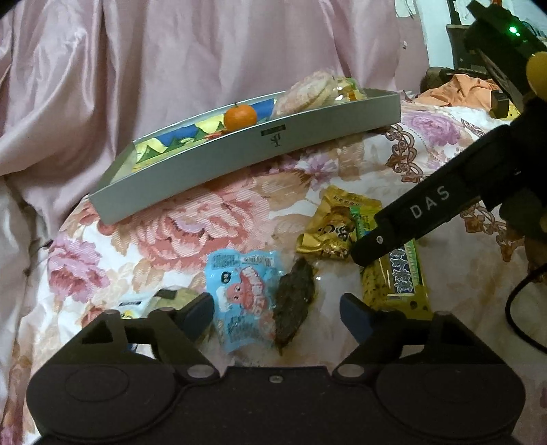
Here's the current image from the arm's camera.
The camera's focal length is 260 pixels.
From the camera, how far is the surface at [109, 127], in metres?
0.356 m

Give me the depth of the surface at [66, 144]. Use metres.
0.284 m

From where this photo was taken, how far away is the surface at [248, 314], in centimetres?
17.0 cm

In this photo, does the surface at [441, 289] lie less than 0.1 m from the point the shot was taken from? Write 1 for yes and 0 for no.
0

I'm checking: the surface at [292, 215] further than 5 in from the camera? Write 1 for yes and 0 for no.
1

